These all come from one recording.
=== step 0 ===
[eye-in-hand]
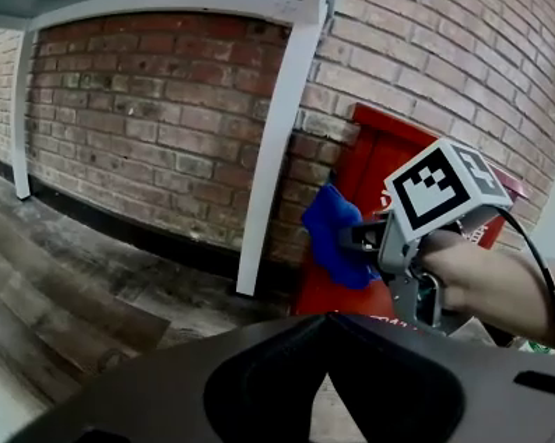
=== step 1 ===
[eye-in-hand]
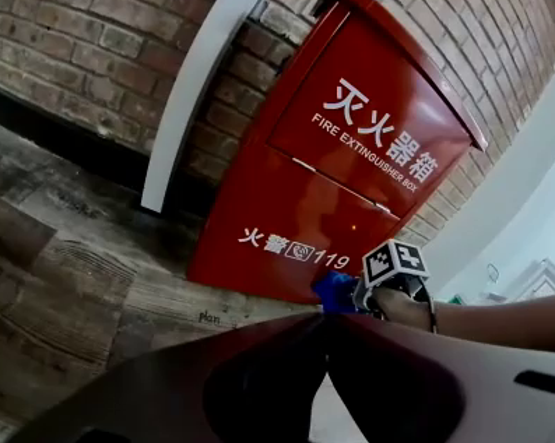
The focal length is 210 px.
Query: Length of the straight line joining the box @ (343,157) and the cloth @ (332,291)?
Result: 27.7 cm
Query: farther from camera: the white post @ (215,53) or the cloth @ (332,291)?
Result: The cloth
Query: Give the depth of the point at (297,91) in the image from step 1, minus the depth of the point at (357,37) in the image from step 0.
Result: -13.4 cm
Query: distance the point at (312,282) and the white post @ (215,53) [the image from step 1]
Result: 47.6 cm
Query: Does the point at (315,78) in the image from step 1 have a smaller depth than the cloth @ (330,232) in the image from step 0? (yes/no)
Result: Yes
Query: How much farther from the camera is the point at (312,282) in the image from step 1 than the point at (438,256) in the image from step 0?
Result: 29.5 cm
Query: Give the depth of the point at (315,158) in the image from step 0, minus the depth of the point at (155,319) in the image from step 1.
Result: 15.4 cm
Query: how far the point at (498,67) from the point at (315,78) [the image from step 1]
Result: 69.7 cm
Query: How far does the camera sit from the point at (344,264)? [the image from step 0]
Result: 26.8 cm
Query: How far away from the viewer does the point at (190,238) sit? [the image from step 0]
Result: 64.6 cm
